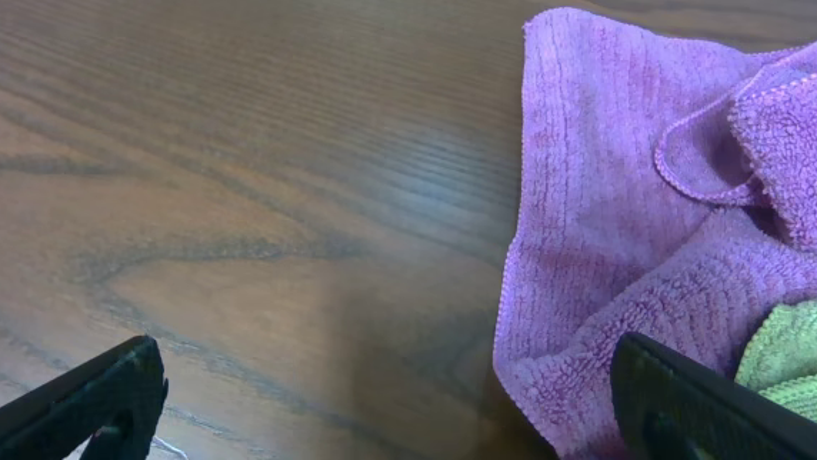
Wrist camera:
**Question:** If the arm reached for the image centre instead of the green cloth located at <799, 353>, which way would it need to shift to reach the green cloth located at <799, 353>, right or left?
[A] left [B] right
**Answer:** [B]

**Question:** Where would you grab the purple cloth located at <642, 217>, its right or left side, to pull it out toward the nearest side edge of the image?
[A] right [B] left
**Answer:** [A]

